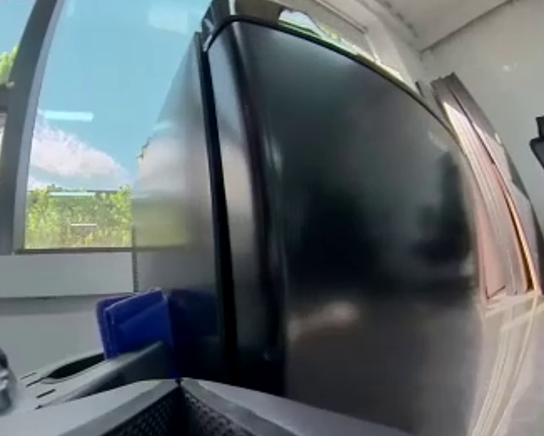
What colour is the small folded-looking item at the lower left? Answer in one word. Blue
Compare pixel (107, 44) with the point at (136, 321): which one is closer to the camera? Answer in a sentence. In the depth comparison of pixel (107, 44) and the point at (136, 321), the closer one is the point at (136, 321).
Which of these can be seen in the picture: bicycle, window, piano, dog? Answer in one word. Window
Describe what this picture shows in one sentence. A large, dark, shiny appliance that looks like a fridge stands beside a window with greenery and sky outside, with parts of a gripper along the bottom edge.
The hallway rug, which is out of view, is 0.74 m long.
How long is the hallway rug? The hallway rug is 0.74 m long.
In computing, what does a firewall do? Filters network traffic
